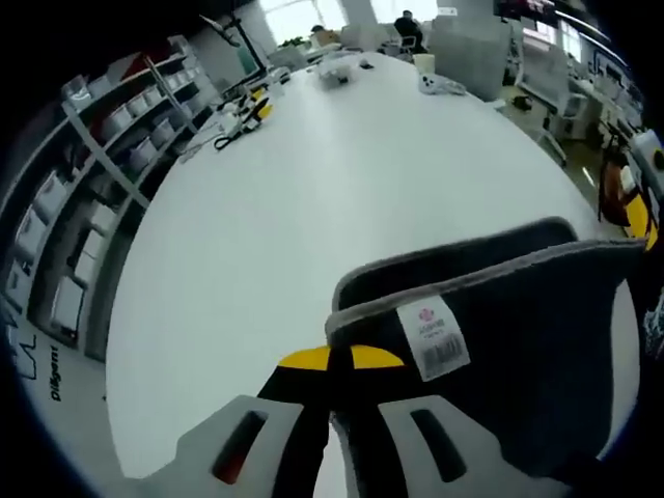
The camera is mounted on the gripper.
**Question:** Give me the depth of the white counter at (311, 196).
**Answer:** 0.333 meters

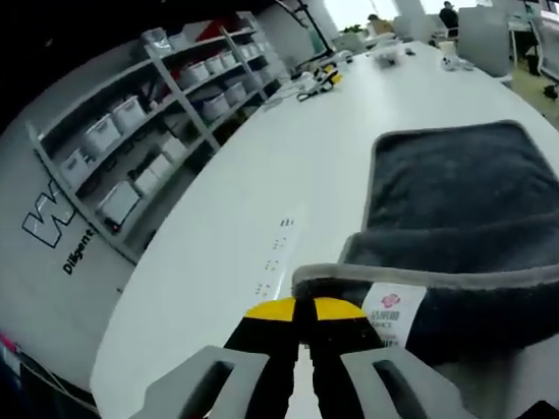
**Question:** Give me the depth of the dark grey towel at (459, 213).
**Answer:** 0.192 meters

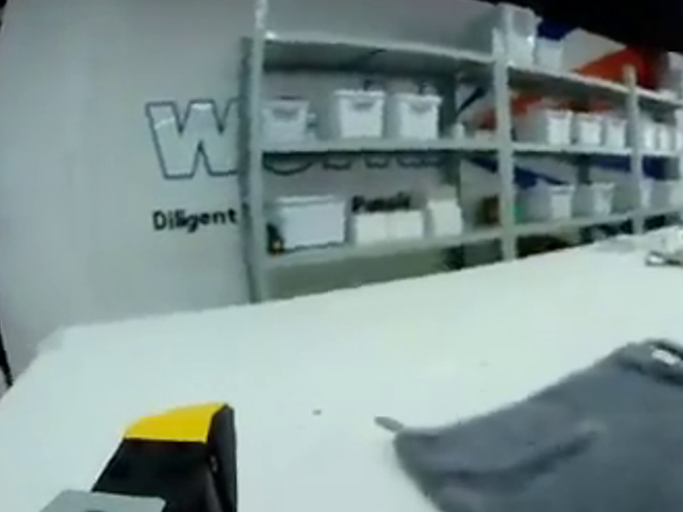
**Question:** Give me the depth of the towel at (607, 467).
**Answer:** 0.269 meters

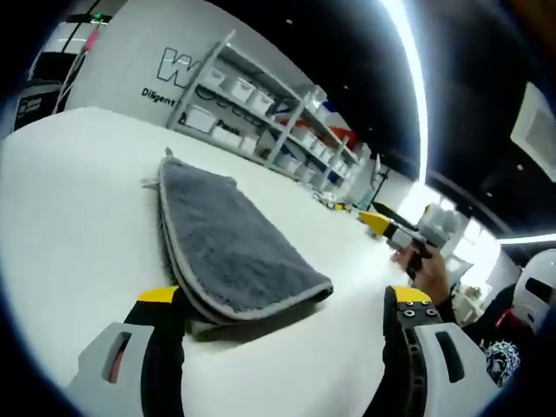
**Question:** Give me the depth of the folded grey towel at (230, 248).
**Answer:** 0.173 meters

